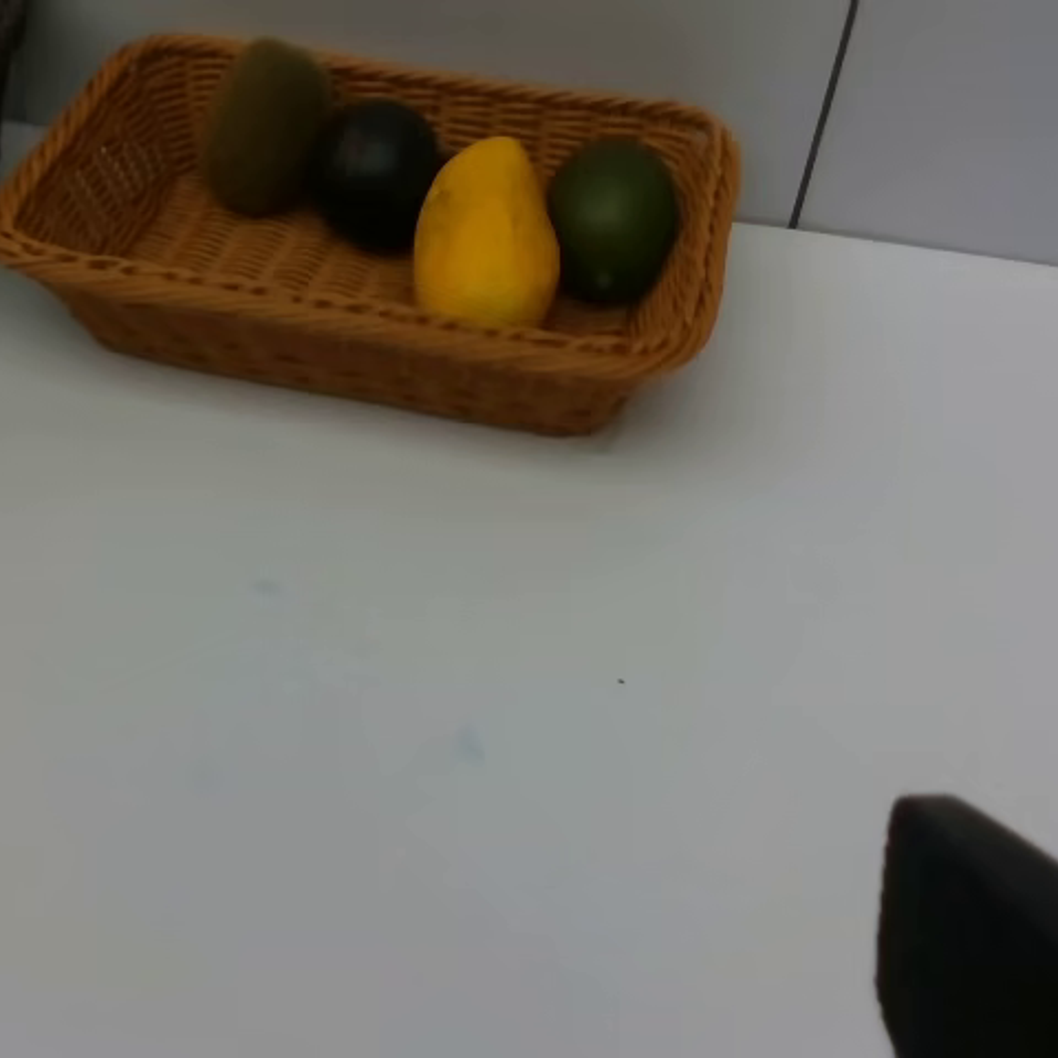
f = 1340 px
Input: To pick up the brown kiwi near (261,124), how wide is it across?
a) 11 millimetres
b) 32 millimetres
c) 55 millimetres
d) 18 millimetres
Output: c)
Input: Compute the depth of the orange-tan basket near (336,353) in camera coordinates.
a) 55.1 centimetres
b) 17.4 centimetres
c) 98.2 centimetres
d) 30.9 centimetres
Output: a)
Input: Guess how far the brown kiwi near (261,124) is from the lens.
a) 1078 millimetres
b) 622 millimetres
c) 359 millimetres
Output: b)
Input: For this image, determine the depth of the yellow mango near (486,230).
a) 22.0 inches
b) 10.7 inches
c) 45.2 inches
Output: a)
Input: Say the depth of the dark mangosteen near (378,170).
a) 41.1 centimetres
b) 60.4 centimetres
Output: b)
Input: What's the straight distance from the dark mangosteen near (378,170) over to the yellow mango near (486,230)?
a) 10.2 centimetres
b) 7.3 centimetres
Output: b)
